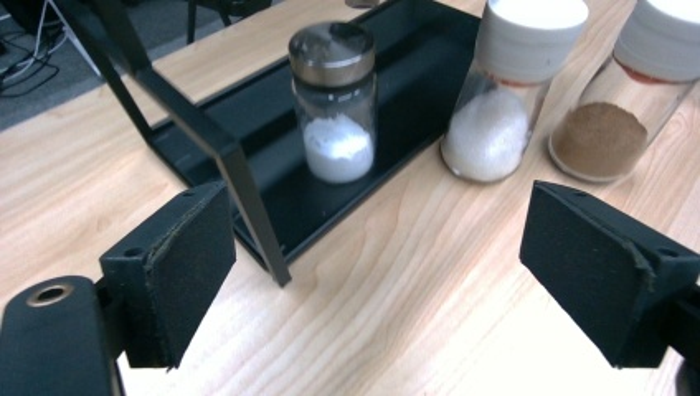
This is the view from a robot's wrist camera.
Input: From the viewpoint of this shot, is pixel 388,200 under 50 centimeters away? Yes or no?
Output: Yes.
Input: How far back from the lens is pixel 213,37? (Unit: cm)
Output: 46.0 centimeters.
Input: Which of pixel 260,25 and pixel 415,203 is at the front, depth-wise?
Output: Pixel 415,203.
Input: Please identify which of pixel 590,51 and pixel 489,182 is nearest the camera.
Output: Pixel 489,182.
Input: What is the depth value of pixel 301,205? (Unit: cm)
Output: 22.7 centimeters.
Input: How far does pixel 260,25 sit from pixel 590,51? (Unit: cm)
Output: 39.1 centimeters.
Input: I want to know how far pixel 489,182 is from pixel 415,203. (Unit: cm)
Output: 5.7 centimeters.
